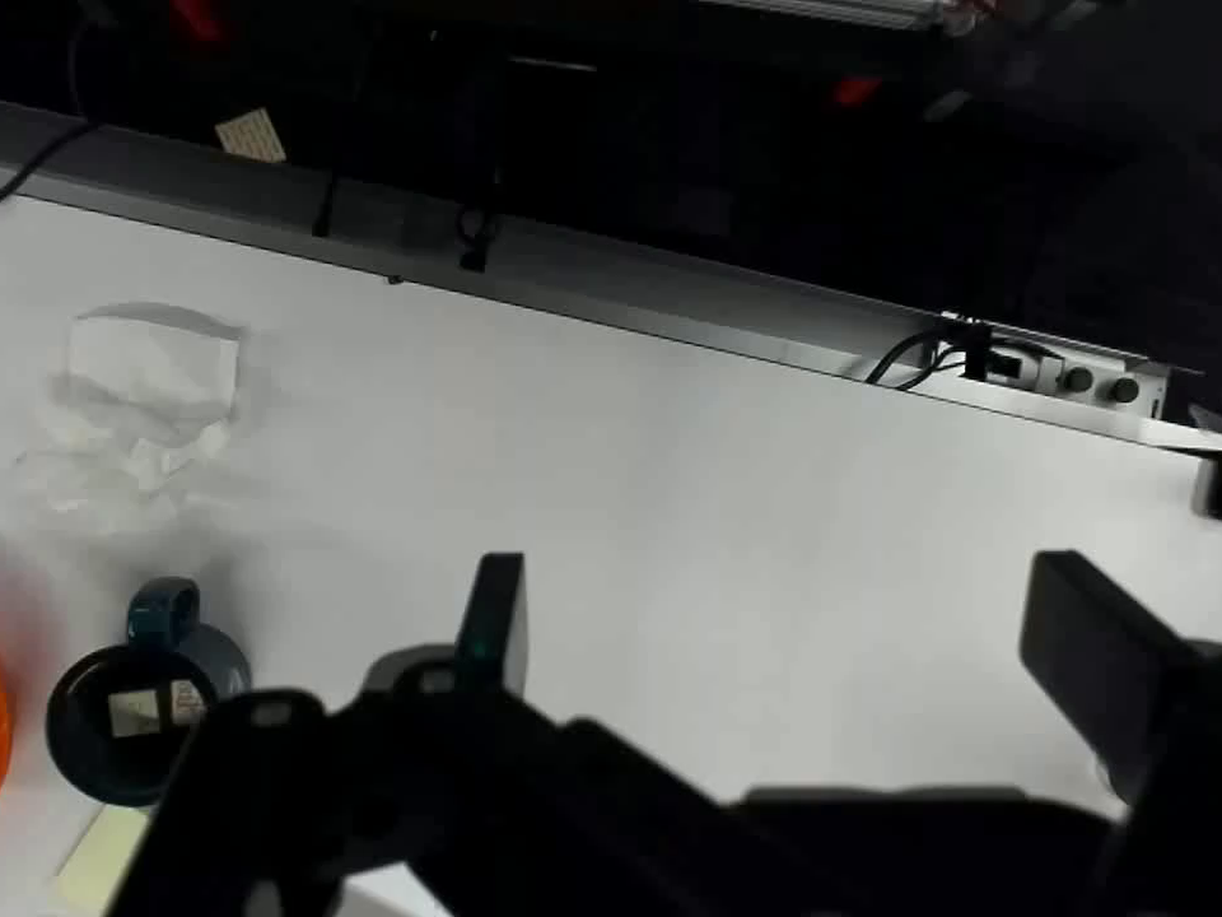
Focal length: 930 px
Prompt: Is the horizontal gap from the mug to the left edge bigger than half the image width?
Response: no

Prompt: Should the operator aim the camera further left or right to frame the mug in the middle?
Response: left

